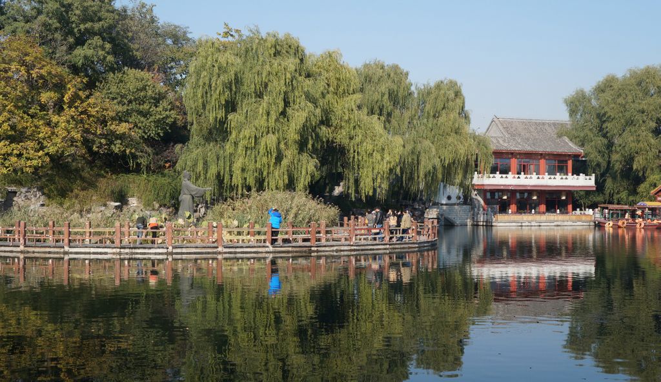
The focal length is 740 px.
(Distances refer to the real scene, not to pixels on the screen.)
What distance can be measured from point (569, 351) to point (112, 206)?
32677 mm

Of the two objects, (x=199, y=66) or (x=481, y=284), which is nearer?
(x=481, y=284)

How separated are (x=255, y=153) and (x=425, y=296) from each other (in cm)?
1782

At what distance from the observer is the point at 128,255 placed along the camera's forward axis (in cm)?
2920

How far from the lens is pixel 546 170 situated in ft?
227

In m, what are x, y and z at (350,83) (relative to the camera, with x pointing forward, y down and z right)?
(40.88, -5.98, 1.13)

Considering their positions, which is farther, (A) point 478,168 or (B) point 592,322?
(A) point 478,168

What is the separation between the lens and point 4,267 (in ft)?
83.4

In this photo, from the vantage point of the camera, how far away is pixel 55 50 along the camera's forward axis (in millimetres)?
44719

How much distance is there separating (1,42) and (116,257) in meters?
18.3

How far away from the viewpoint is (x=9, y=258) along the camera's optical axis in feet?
93.8

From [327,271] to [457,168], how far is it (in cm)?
2874

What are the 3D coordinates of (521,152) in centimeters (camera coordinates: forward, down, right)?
(6794, -355, 1769)

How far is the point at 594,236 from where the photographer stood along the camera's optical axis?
48.3 metres

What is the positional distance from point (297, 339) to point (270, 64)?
24591mm

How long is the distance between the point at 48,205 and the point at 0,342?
28974mm

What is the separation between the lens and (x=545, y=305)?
713 inches

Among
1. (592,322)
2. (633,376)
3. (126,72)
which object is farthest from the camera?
(126,72)

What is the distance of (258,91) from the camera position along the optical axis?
119 ft

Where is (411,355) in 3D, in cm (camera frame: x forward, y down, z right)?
(1279, 286, 141)

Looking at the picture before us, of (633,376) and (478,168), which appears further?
(478,168)

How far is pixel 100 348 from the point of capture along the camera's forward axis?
1308 cm

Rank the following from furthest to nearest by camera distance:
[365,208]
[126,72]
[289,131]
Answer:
[365,208] → [126,72] → [289,131]
